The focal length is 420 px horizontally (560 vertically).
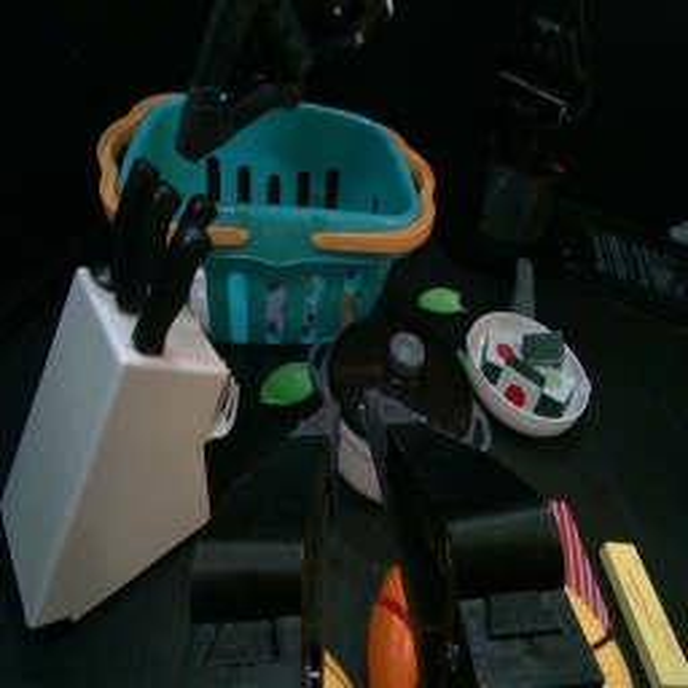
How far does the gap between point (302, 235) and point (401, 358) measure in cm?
11.4

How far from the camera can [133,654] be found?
268mm

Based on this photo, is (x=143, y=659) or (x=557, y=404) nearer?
(x=143, y=659)

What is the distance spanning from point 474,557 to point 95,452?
23.2 cm

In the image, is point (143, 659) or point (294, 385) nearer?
point (143, 659)

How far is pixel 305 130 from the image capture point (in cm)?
51.2

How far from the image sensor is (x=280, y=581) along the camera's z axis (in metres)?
0.070

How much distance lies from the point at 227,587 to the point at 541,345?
1.519ft

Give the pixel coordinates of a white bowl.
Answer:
[530,366]

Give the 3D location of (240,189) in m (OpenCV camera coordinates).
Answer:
(-0.133, -0.150, 0.534)

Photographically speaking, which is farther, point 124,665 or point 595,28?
point 595,28

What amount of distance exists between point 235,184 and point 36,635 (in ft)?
1.303

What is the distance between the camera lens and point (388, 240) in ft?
1.214

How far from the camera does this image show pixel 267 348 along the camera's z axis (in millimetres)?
447

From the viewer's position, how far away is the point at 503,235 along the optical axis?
24.21 inches

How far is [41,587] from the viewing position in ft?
0.821

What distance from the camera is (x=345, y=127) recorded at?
0.509 meters

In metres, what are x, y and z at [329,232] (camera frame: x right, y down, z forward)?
(-0.014, -0.073, 0.358)
